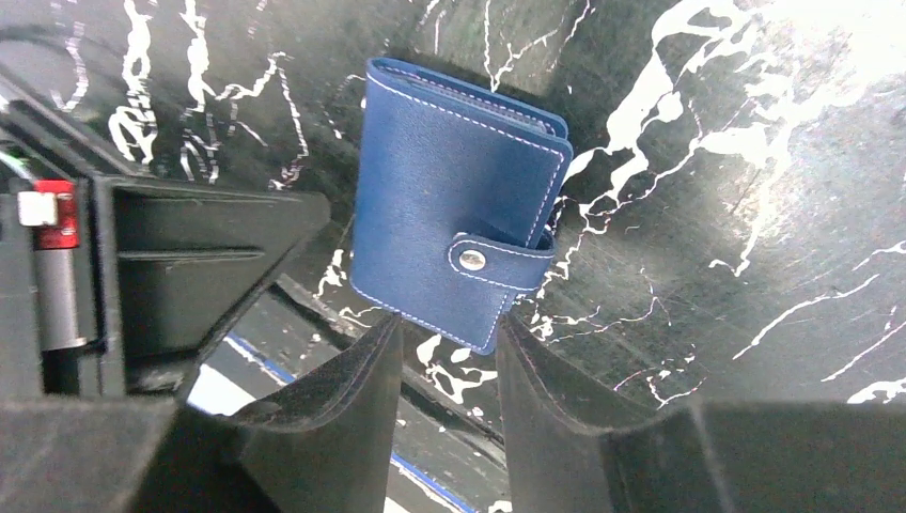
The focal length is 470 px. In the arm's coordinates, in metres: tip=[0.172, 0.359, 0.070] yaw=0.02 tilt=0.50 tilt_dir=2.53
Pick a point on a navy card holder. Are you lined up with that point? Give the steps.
Navy card holder: pixel (467, 154)
Going straight down, the gripper lands at: (468, 261)
Offset right in the picture ≈ -0.002 m
Offset up in the picture ≈ 0.041 m
Picture right, in the arm's axes = (cos(yaw), sin(yaw)) = (cos(0.02), sin(0.02)) = (1.000, 0.020)
Picture up, in the arm's axes = (-sin(yaw), cos(yaw)) = (-0.020, 1.000)
Move = offset right · picture right + offset up · picture up = -0.002 · (1.000, 0.020) + 0.041 · (-0.020, 1.000) = (-0.003, 0.041) m
New position = tip + move = (0.172, 0.359) + (-0.003, 0.041) = (0.169, 0.400) m
Distance to move = √((-0.003)² + 0.041²) = 0.041 m
Lined up (within 0.02 m)? 0.041 ≥ 0.02, so no
